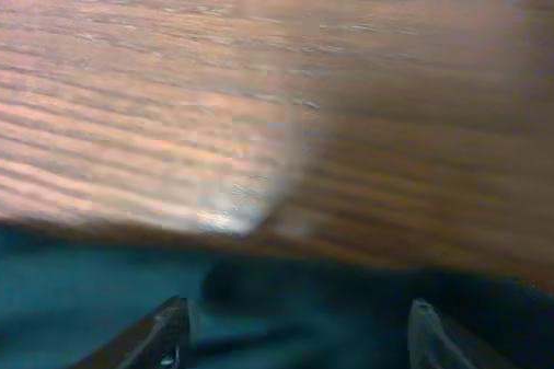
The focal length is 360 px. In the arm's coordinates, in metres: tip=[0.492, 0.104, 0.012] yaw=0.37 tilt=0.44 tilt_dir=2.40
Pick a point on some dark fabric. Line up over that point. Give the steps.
Dark fabric: pixel (300, 327)
Spot straight below the gripper: (310, 302)
Error right in the picture: about -0.003 m
Error up in the picture: about -0.008 m
Picture right, in the arm's axes = (cos(yaw), sin(yaw)) = (cos(0.37), sin(0.37)) = (0.932, 0.362)
Picture up, in the arm's axes = (-sin(yaw), cos(yaw)) = (-0.362, 0.932)
Move = error right * picture right + error up * picture up = -0.003 * (0.932, 0.362) + (-0.008) * (-0.362, 0.932) = (0.000, -0.009) m
Goal = tip + move = (0.492, 0.104) + (0.000, -0.009) = (0.492, 0.095) m
Length of the move = sqrt(0.000^2 + (-0.009)^2) = 0.009 m
Lined up before the move (within 0.02 m)? 0.009 < 0.02, so yes
